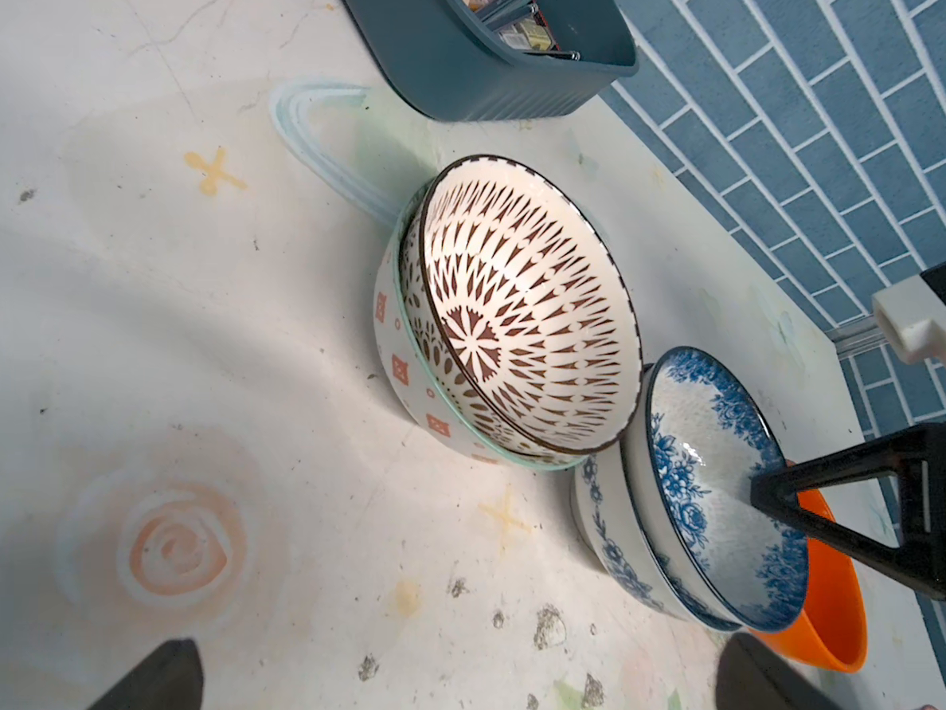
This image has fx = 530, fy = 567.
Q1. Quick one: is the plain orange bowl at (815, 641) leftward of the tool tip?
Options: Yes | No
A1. No

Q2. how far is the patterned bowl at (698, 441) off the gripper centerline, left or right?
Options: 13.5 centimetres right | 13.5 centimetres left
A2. 13.5 centimetres right

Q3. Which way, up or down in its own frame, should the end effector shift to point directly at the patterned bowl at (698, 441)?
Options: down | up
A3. down

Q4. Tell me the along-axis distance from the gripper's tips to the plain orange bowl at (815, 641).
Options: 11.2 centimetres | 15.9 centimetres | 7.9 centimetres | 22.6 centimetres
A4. 11.2 centimetres

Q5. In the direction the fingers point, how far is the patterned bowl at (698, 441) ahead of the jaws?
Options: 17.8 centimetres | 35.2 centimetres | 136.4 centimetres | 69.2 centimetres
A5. 17.8 centimetres

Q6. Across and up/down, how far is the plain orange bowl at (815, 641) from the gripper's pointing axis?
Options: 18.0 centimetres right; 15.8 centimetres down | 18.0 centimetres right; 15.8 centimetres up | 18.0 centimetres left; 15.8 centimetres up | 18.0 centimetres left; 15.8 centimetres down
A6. 18.0 centimetres right; 15.8 centimetres down

